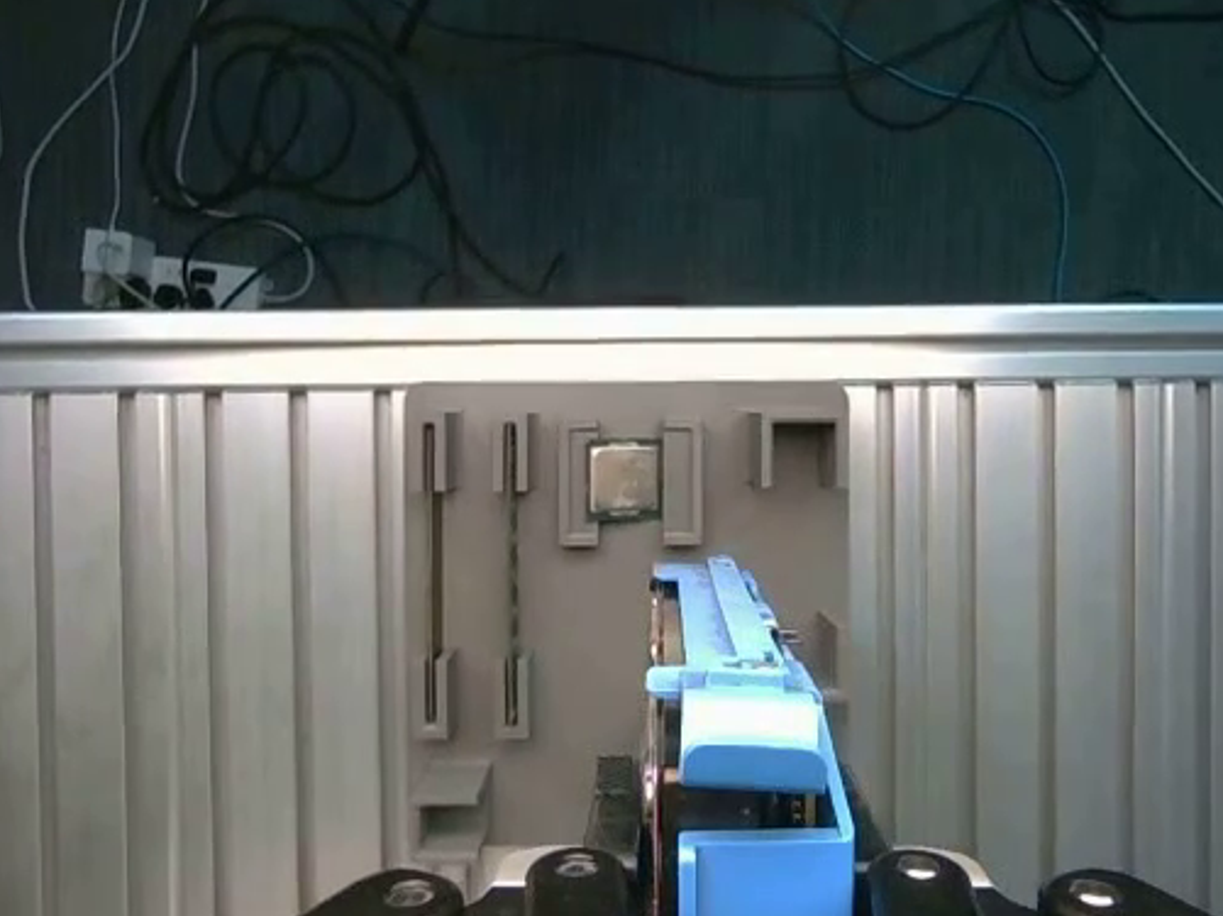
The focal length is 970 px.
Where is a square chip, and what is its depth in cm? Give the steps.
Pixel: (618, 477)
Edges: (623, 440), (623, 519)
Span in the image = 519 - 440 = 79 px
Real span: about 3.6 cm
Distance from the camera = focal length * real span / span in the image = 970 * 3.6 / 79 = 44.2 cm
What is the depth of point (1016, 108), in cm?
131.4
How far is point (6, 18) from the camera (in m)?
1.28
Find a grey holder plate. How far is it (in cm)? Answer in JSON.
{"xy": [484, 560], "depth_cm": 45.0}
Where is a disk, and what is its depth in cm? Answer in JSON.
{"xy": [738, 731], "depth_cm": 11.6}
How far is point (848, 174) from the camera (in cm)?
130.7
